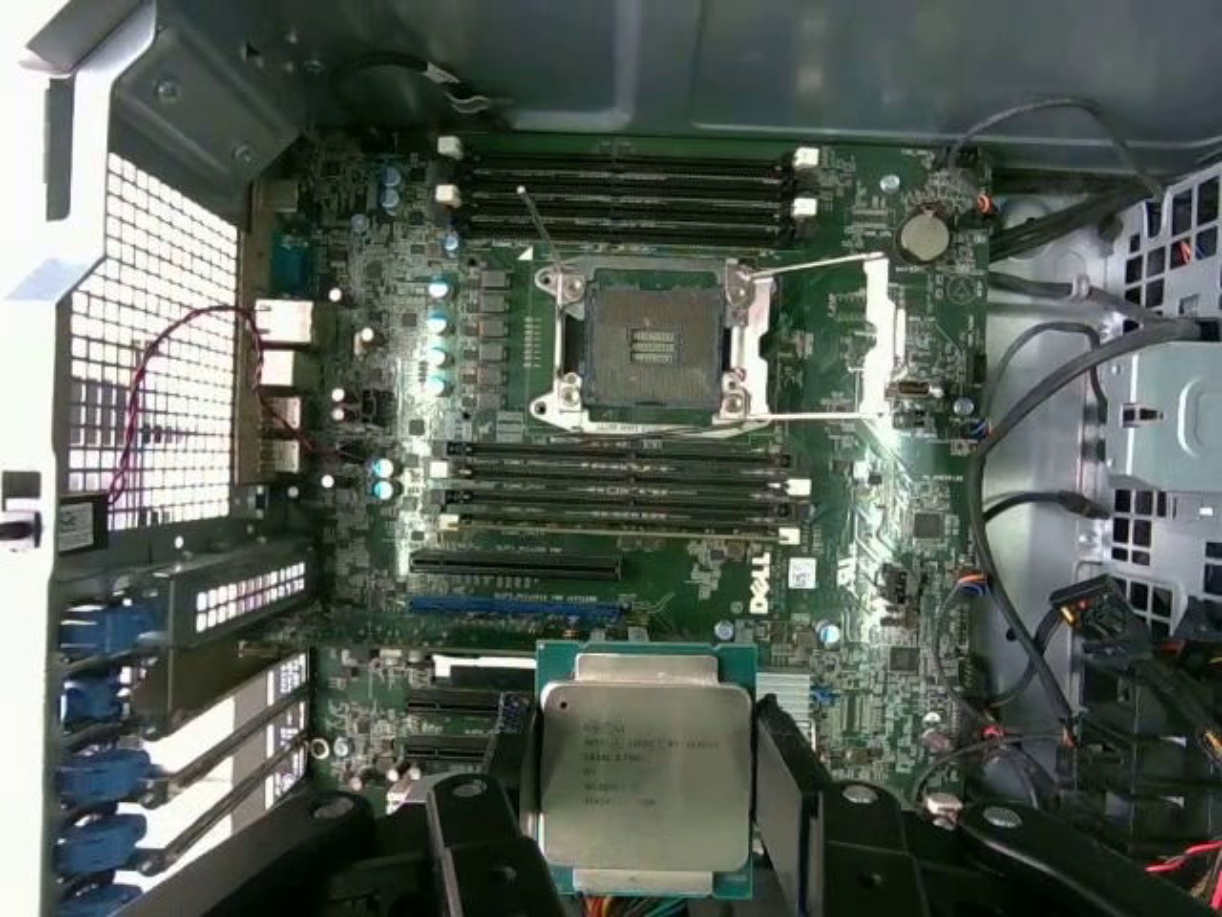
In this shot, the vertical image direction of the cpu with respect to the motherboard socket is down.
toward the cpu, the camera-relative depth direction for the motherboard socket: closer
